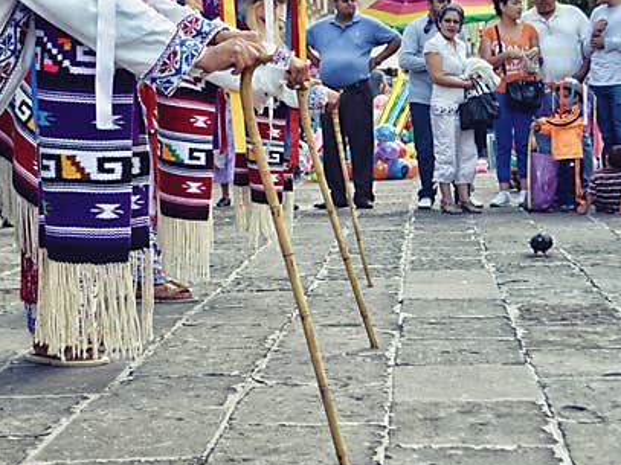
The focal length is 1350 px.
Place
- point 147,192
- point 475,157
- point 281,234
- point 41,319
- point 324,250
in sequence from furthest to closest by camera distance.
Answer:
point 475,157 → point 324,250 → point 147,192 → point 41,319 → point 281,234

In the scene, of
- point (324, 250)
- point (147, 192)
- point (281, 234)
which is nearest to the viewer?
point (281, 234)

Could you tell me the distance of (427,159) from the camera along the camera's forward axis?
1285 cm

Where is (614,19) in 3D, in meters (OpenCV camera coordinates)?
(2.63, -1.86, 11.80)

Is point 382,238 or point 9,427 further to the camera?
point 382,238

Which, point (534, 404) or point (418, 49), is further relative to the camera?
point (418, 49)

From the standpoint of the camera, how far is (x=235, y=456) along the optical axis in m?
3.92

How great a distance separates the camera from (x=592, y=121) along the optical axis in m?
12.6

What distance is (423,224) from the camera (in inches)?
450

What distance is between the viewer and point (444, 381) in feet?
16.2

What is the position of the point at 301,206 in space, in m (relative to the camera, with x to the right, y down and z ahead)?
(-0.10, -0.27, 13.92)

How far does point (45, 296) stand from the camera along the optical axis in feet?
15.5

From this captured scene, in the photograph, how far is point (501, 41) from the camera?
1241 cm

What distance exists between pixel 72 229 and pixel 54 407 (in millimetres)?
651

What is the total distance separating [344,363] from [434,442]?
4.34 ft

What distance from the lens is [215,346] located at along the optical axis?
575 centimetres

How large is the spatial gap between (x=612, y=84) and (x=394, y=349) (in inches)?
275

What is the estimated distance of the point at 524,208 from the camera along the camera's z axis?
41.7ft

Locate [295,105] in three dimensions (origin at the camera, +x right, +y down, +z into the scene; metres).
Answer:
(-0.08, -0.66, 7.02)

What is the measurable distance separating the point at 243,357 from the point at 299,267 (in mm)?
3011

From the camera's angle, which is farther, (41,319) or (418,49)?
(418,49)

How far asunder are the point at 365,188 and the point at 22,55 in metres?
9.06

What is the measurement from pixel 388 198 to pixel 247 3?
20.7ft
